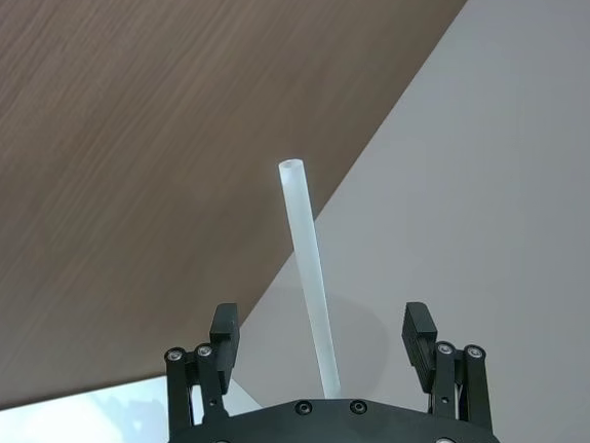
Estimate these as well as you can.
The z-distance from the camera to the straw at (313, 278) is 16.1 cm.
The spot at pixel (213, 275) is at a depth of 60.1 cm.
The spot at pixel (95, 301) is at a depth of 43.1 cm.
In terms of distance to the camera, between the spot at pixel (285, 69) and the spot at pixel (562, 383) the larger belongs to the spot at pixel (562, 383).
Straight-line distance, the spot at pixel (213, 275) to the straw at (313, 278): 46.2 cm.
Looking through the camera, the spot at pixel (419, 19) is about 64.8 cm away.
